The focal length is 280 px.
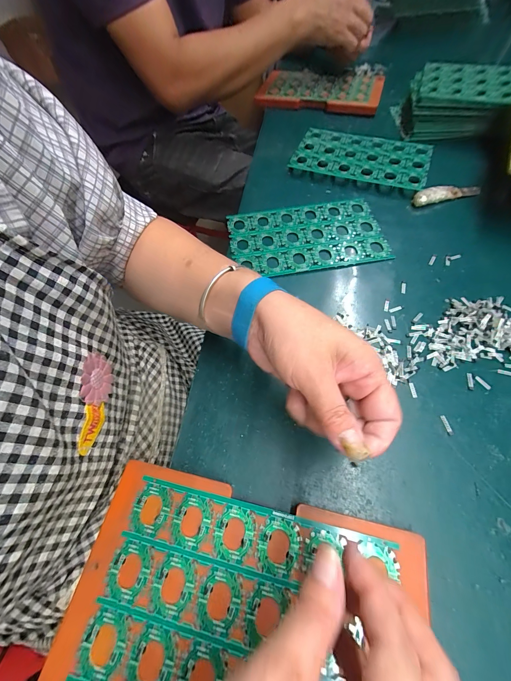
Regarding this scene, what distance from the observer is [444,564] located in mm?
205

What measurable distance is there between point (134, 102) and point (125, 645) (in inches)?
32.16

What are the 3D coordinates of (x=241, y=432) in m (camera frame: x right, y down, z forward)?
(-0.013, 0.087, 0.260)

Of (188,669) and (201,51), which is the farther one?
(201,51)

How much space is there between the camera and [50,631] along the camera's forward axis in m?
0.261

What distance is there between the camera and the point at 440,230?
0.376 m

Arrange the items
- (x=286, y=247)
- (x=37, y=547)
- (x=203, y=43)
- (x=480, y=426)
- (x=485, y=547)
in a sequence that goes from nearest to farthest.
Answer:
(x=37, y=547) → (x=485, y=547) → (x=480, y=426) → (x=286, y=247) → (x=203, y=43)

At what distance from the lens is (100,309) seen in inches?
8.38

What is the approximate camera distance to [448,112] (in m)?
0.490

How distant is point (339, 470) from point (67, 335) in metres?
0.239

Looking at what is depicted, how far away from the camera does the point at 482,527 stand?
0.703ft

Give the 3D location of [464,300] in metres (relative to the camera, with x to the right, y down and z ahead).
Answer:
(0.239, -0.046, 0.316)

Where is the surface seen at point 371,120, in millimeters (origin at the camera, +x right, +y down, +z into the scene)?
(237, -452, 567)

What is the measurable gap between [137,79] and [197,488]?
722 mm

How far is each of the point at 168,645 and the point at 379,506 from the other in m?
0.177

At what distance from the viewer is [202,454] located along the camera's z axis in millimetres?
252

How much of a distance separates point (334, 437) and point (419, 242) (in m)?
0.325

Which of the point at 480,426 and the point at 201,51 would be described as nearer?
the point at 480,426

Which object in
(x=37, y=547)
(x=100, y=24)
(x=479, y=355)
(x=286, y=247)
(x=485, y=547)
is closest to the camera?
(x=37, y=547)

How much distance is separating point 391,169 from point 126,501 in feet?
1.820

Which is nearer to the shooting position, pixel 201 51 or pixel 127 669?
pixel 127 669

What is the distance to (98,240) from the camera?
9.20 inches

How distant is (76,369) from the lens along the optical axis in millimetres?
195
